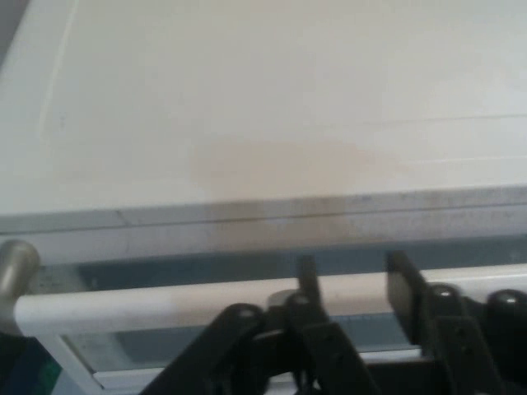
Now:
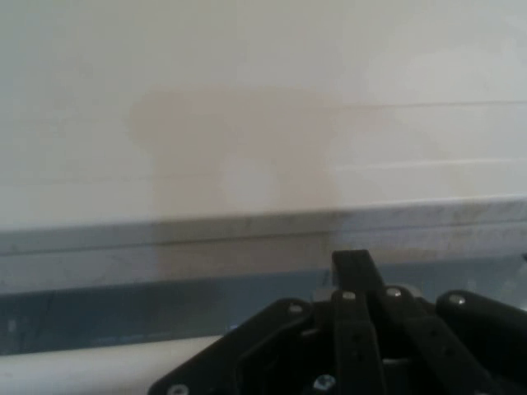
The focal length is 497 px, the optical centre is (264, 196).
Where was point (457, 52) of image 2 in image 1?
[454, 83]
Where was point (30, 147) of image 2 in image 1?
[149, 157]
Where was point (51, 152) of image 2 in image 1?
[162, 160]
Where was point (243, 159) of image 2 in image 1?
[291, 162]
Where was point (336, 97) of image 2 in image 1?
[359, 119]
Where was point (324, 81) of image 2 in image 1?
[350, 108]
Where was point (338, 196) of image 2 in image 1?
[358, 186]
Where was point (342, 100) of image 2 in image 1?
[364, 121]
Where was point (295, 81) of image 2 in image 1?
[329, 109]
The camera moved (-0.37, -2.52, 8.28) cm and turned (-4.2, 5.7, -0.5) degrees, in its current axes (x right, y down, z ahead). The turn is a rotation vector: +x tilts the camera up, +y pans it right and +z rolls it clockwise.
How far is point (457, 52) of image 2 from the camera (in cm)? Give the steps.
Same point in image 1: (454, 83)
Lens distortion: small
Without the rotation = (454, 83) rotated by (4.2, -5.7, 0.5) degrees = (403, 50)
Parallax in x = 403 − 457 = -54 px
Pixels from centre = 403 − 264 = 139 px
Depth = (focal length × move right − pixels from centre × move ahead) ÷ parallax = (497 × (-0.37) − 139 × 8.28) ÷ (-54) = (-183.89 − 1150.92) ÷ (-54) = -1334.81 ÷ (-54) = 24.7 cm
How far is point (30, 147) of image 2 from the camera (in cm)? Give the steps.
Same point in image 1: (149, 157)
Lens distortion: small
Without the rotation = (149, 157) rotated by (4.2, -5.7, 0.5) degrees = (95, 117)
Parallax in x = 95 − 30 = 65 px
Pixels from centre = 95 − 264 = -169 px
Depth = (focal length × move right − pixels from centre × move ahead) ÷ parallax = (497 × (-0.37) − (-169) × 8.28) ÷ 65 = (-183.89 − (-1399.32)) ÷ 65 = 1215.43 ÷ 65 = 18.7 cm
